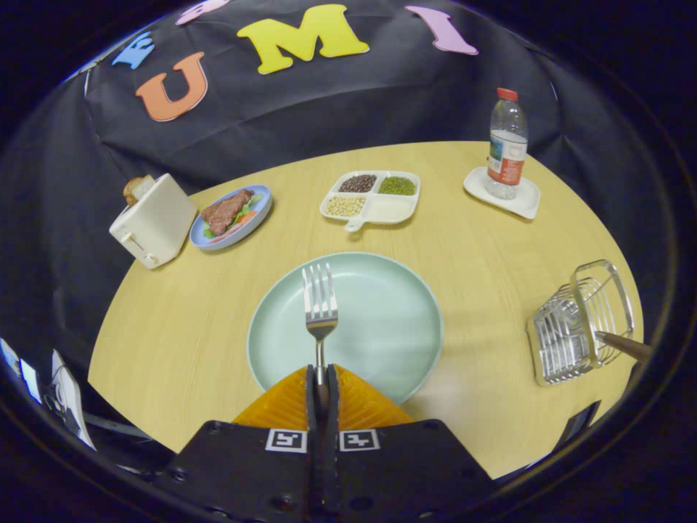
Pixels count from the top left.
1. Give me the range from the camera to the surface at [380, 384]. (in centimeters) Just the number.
18.6
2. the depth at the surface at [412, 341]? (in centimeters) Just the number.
21.2
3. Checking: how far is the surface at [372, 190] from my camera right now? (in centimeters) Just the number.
39.7
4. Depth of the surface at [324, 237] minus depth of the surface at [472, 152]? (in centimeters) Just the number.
-12.4
